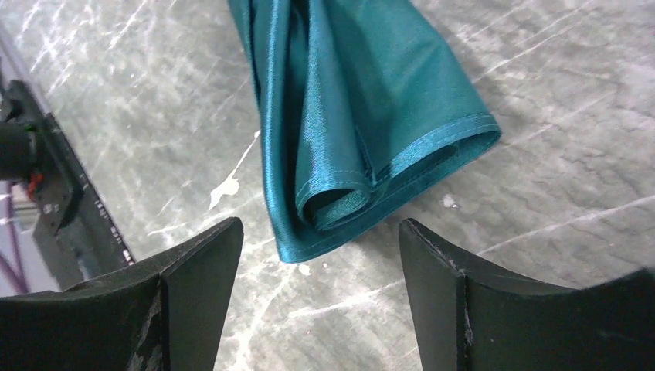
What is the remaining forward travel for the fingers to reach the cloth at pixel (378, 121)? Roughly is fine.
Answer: 4 centimetres
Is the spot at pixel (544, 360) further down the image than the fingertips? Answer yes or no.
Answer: yes
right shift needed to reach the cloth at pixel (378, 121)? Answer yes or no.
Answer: yes
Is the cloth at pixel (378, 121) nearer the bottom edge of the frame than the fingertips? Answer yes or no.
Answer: no
